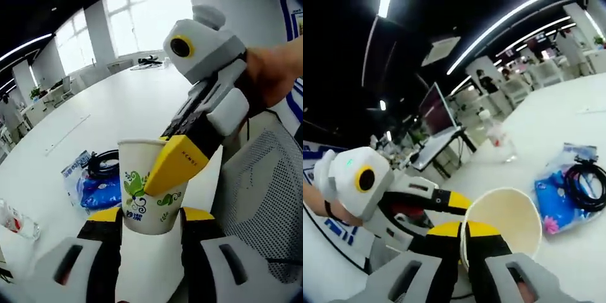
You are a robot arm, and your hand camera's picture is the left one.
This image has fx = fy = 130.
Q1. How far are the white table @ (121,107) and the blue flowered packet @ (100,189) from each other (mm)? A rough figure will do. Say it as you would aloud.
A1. Four hundred fifteen millimetres.

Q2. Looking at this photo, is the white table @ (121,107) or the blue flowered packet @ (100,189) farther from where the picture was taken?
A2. The white table.

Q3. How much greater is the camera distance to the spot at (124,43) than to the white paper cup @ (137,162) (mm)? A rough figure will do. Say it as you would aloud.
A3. One thousand nine hundred ninety-three millimetres.

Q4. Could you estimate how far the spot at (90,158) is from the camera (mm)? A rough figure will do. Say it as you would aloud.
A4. Three hundred thirteen millimetres.

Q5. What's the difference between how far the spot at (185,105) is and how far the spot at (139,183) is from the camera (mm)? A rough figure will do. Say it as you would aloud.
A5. Thirty-seven millimetres.

